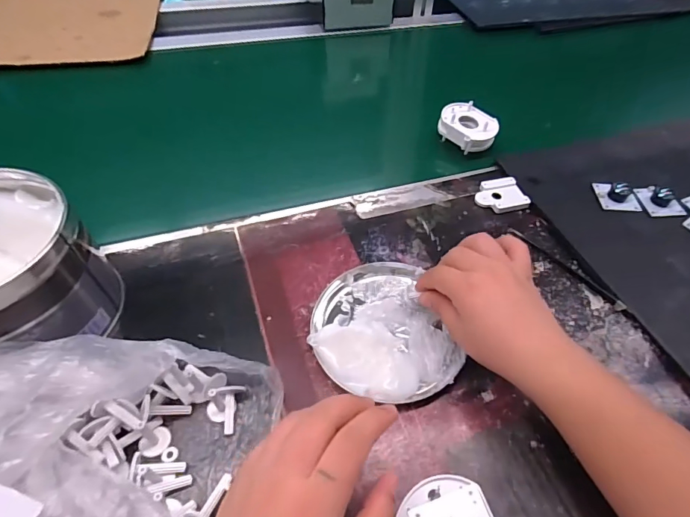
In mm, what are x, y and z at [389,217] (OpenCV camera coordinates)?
(48, -43, 456)

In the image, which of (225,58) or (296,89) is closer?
(225,58)

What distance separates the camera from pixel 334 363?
0.336m

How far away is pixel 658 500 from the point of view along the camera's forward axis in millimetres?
249

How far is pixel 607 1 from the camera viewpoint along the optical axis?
84.5cm

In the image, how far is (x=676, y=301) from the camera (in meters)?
0.383

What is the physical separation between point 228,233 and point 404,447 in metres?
0.259

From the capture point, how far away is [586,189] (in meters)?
0.477

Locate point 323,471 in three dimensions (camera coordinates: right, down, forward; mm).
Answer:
(-9, 100, 208)

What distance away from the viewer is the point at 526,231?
445mm

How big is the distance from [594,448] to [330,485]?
0.582 feet

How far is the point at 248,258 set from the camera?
422 mm

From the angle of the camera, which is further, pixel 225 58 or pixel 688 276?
pixel 225 58

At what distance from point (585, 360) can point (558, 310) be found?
113 millimetres

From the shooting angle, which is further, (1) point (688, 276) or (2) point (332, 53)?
(2) point (332, 53)

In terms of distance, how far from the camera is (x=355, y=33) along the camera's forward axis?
30.29 inches

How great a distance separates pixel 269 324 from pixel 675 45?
894mm

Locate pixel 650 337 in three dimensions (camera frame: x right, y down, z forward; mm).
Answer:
(267, 69, 358)

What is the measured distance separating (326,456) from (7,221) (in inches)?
11.99

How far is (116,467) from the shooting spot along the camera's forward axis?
0.990 feet

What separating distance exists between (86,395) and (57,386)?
1.6 centimetres

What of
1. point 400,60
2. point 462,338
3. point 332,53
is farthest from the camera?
point 400,60

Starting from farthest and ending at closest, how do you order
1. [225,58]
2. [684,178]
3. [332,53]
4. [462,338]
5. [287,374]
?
1. [332,53]
2. [225,58]
3. [684,178]
4. [287,374]
5. [462,338]
